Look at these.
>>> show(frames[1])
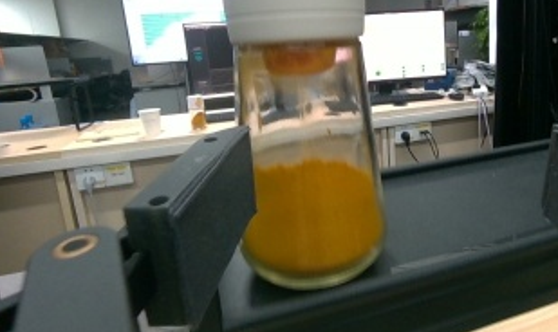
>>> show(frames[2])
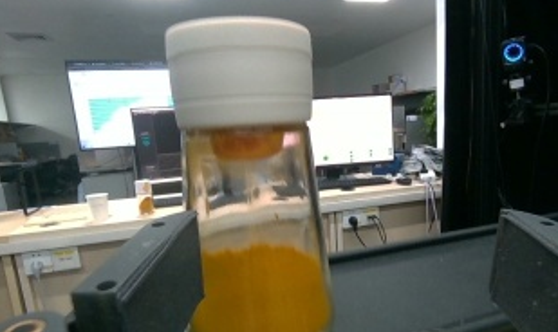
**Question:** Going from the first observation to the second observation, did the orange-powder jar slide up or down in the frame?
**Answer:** Down.

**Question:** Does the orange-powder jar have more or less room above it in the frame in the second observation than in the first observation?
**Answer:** More.

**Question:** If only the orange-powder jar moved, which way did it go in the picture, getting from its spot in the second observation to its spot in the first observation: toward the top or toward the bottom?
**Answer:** Toward the top.

